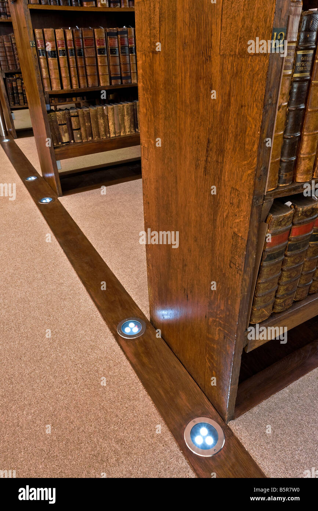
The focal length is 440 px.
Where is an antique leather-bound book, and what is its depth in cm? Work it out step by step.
Pixel: (271, 261)
Edges: (257, 322), (283, 204)
Size in the image = √((283 - 257)² + (322 - 204)²) = 121 px
Real size ≈ 33.9 cm
Distance from the camera = focal length × real size / size in the image = 440 × 33.9 / 121 = 123.3 cm
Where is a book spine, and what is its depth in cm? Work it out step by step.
Pixel: (52, 59)
Edges: (48, 28), (56, 90)
Size in the image = √((56 - 48)² + (90 - 28)²) = 63 px
Real size ≈ 33.1 cm
Distance from the camera = focal length × real size / size in the image = 440 × 33.1 / 63 = 231.2 cm
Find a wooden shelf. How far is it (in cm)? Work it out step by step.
Pixel: (79, 9)
Edges: (27, 6), (133, 10)
Size in the image = √((133 - 27)² + (10 - 6)²) = 106 px
Real size ≈ 54.7 cm
Distance from the camera = focal length × real size / size in the image = 440 × 54.7 / 106 = 227.1 cm
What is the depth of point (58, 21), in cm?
259.4
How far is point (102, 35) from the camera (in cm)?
243.8
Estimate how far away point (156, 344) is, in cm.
163.6
